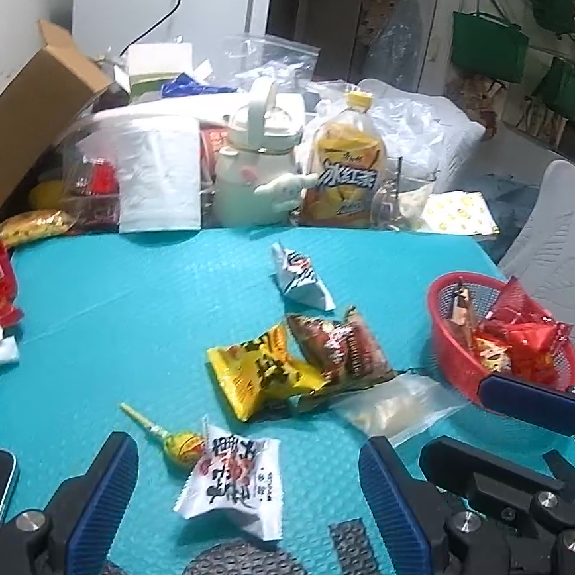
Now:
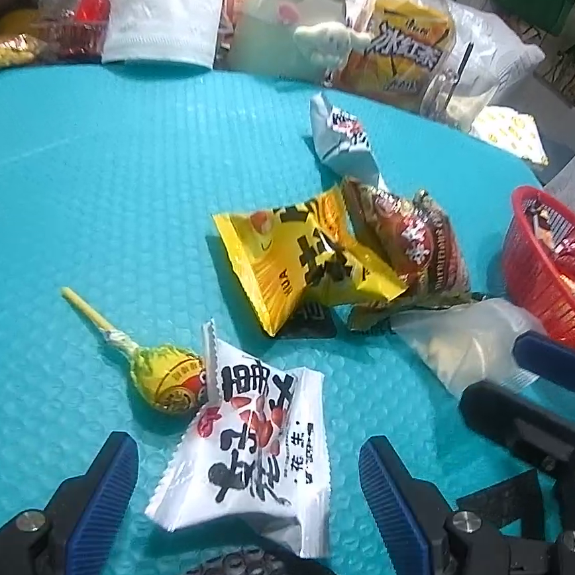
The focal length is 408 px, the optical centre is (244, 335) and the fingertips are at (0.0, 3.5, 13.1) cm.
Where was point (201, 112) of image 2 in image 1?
[195, 269]
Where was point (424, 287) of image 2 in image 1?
[344, 377]
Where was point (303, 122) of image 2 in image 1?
[270, 263]
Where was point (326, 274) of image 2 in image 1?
[273, 380]
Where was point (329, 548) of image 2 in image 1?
[285, 539]
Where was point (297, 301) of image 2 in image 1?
[258, 399]
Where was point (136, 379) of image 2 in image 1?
[167, 450]
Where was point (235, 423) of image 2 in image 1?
[219, 465]
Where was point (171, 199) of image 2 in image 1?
[180, 340]
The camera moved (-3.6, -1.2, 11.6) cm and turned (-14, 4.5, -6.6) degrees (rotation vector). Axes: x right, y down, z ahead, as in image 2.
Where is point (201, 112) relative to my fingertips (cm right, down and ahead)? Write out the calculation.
In image 1: (195, 269)
Lens distortion: too large to triangulate
Depth ≈ 25.5 cm
Right of the camera ≈ -3.0 cm
Down from the camera ≈ -15.7 cm
Offset = (right, down, depth) − fingertips = (-3.0, -15.7, 25.5) − (0.0, 3.5, 13.1) = (-3.0, -19.2, 12.4) cm
Between the fingers? no
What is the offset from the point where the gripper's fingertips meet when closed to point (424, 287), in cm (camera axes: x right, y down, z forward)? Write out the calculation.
In image 1: (344, 377)
Lens distortion: too large to triangulate
Depth ≈ 18.1 cm
Right of the camera ≈ 8.6 cm
Down from the camera ≈ -2.3 cm
Offset = (right, down, depth) − fingertips = (8.6, -2.3, 18.1) − (0.0, 3.5, 13.1) = (8.6, -5.8, 5.0) cm
Between the fingers? no
